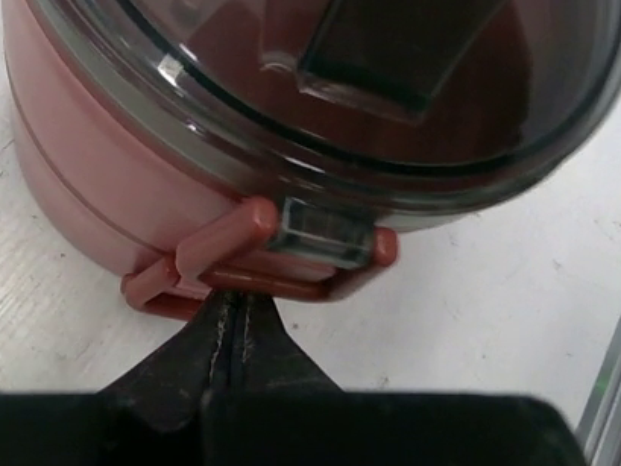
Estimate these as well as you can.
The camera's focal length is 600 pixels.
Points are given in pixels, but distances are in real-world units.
Q1. Compute the norm of the vector from the spot at (371, 41) to the spot at (163, 398). Roughly is fine.
A1. 0.06 m

Q2. depth of the spot at (586, 269)
Roughly is fine.
A2. 0.33 m

Q3. So how far away from us is the spot at (251, 49) in this picture? Roughly is fine.
A3. 0.10 m

Q4. Which is closer: the spot at (257, 462), the spot at (163, 398)?
A4. the spot at (257, 462)

Q5. Is it the spot at (371, 41) or the spot at (576, 205) that's closer to the camera?
A5. the spot at (371, 41)

Q6. What's the distance from my viewpoint to the spot at (308, 371)? Roughly is fine.
A6. 0.09 m

Q7. If you measured straight from the spot at (576, 205) to the spot at (308, 371) with a ruler, what would you get? Roughly is fine.
A7. 0.29 m

